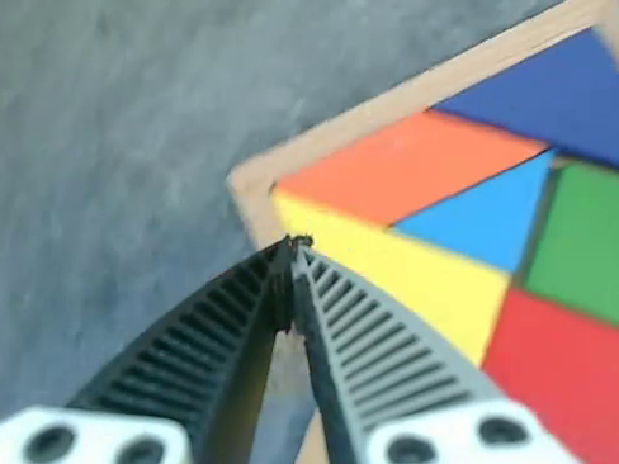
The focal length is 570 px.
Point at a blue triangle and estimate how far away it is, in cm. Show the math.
Pixel: (565, 96)
Endpoints: (563, 150), (599, 38)
Size in the image = √((599 − 563)² + (150 − 38)²) = 118 px
Real size ≈ 3.2 cm
Distance = focal length × real size / size in the image = 570 × 3.2 / 118 = 15.5 cm
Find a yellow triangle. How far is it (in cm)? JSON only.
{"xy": [449, 289], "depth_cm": 15.2}
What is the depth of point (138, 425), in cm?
7.5
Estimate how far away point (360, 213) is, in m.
0.16
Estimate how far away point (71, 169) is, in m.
0.20
